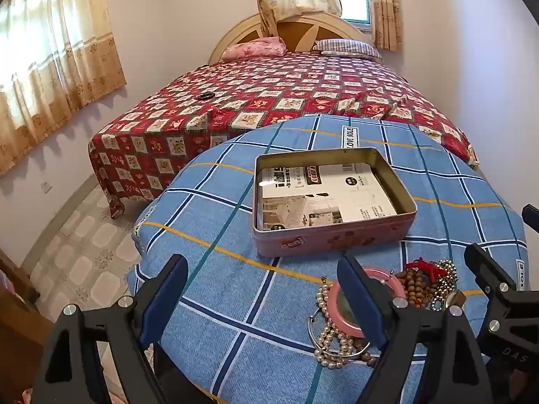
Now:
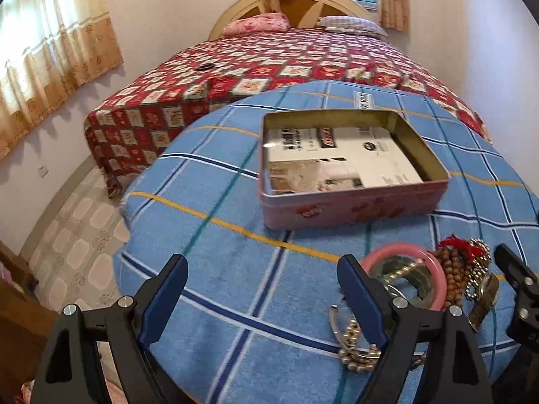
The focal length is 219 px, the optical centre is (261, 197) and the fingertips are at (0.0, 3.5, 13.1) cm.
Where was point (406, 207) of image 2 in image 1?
[377, 237]
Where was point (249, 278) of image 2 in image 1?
[245, 294]
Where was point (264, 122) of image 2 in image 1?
[258, 162]
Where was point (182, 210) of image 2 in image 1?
[190, 240]
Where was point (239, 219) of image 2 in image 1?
[237, 247]
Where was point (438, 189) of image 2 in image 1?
[405, 220]
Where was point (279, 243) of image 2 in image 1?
[269, 267]
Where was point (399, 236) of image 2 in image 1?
[370, 261]
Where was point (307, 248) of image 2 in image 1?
[291, 271]
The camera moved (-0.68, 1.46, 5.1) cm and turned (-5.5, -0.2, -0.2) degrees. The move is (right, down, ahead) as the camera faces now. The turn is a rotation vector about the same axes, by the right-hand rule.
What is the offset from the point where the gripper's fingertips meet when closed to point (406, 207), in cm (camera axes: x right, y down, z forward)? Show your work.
Same point in image 1: (377, 237)
Lens distortion: too large to triangulate
Depth by eye ≈ 18.4 cm
Right of the camera ≈ 14.6 cm
Down from the camera ≈ 1.0 cm
From the fingertips = (right, down, depth) - fingertips = (14.6, 1.0, 18.4) - (0.0, 3.5, 13.1) = (14.6, -2.5, 5.3) cm
Between the fingers? no
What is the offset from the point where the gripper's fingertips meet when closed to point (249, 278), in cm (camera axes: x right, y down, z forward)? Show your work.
Same point in image 1: (245, 294)
Lens distortion: small
Without the rotation = (245, 294) rotated by (5.5, 0.2, 0.2) degrees = (246, 270)
Disparity in y = 270 - 278 = -8 px, too small to triangulate
Depth by eye ≈ 17.2 cm
Right of the camera ≈ -1.0 cm
Down from the camera ≈ 6.7 cm
From the fingertips = (right, down, depth) - fingertips = (-1.0, 6.7, 17.2) - (0.0, 3.5, 13.1) = (-1.0, 3.2, 4.1) cm
Between the fingers? no
